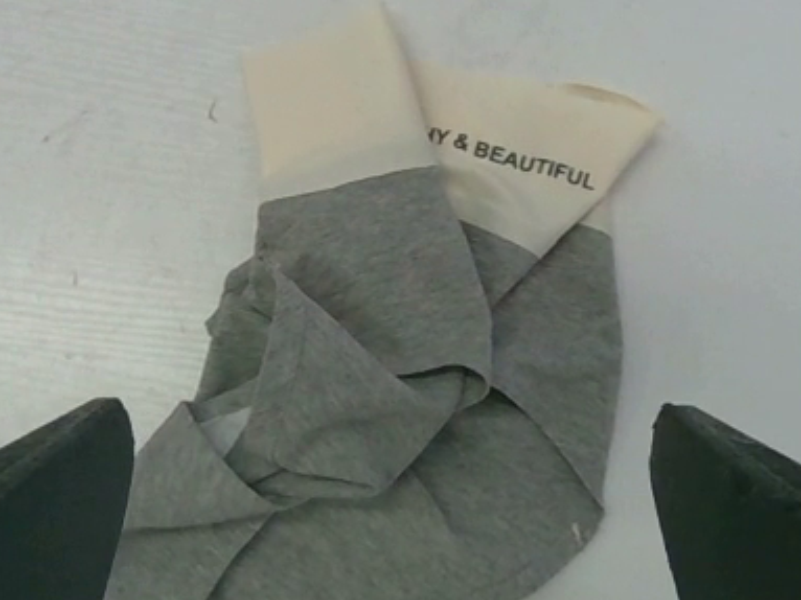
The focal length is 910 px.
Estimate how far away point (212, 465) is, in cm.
30.6
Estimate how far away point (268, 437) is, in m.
0.296
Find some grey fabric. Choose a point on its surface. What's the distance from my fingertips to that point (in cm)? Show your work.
Where the fingertips would meet: pixel (388, 422), depth ≈ 14.9 cm
Grey fabric: pixel (367, 494), depth ≈ 30.9 cm
Forward = object depth - fingertip depth = 30.9 - 14.9 = 16.0 cm
Right of the fingertips ≈ -1.1 cm
Down from the fingertips ≈ 4.4 cm
Distance = sqrt(forward^2 + right^2 + down^2) = sqrt(16.0^2 + (-1.1)^2 + 4.4^2) = 16.6 cm
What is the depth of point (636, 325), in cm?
36.9
